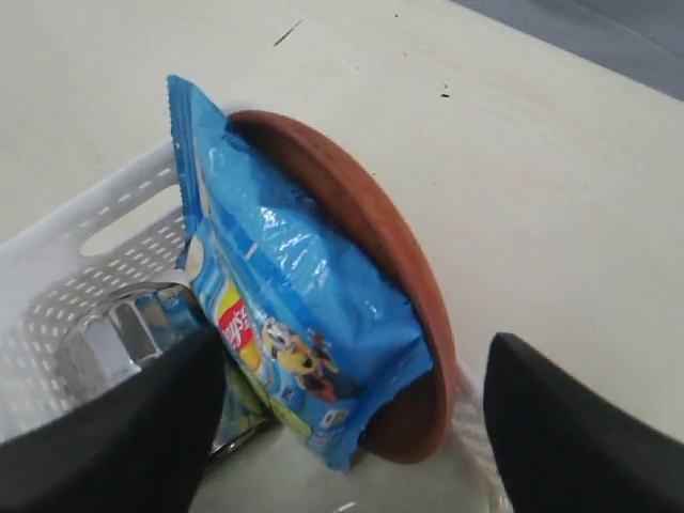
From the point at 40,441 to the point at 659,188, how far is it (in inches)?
12.11

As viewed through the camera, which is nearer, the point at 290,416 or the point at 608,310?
the point at 290,416

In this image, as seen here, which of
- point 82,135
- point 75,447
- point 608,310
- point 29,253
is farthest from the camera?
point 82,135

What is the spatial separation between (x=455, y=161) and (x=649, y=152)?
10.5 centimetres

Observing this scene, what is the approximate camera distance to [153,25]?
338 millimetres

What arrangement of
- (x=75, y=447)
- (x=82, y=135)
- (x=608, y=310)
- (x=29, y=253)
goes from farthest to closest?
(x=82, y=135), (x=608, y=310), (x=29, y=253), (x=75, y=447)

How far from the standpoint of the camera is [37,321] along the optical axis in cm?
23.5

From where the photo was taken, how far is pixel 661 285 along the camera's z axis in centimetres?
27.1

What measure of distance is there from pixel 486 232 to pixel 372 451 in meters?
0.132

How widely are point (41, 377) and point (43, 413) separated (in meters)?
0.016

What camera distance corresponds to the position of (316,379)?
0.171 m

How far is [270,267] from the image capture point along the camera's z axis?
0.164 m

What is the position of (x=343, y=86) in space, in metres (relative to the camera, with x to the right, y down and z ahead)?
(0.002, -0.090, 0.317)

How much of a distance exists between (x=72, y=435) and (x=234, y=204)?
4.15 inches

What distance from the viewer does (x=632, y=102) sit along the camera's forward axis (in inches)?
11.91

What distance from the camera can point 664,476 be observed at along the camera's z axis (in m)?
0.064

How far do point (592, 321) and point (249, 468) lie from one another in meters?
0.184

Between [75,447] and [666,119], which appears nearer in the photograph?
[75,447]

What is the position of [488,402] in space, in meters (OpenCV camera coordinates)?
(0.031, 0.035, 0.112)

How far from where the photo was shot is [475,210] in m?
0.289

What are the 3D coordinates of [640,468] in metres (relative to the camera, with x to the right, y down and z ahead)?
(0.037, 0.029, 0.066)

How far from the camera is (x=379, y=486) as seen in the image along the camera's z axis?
0.822ft

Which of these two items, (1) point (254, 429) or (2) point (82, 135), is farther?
(2) point (82, 135)
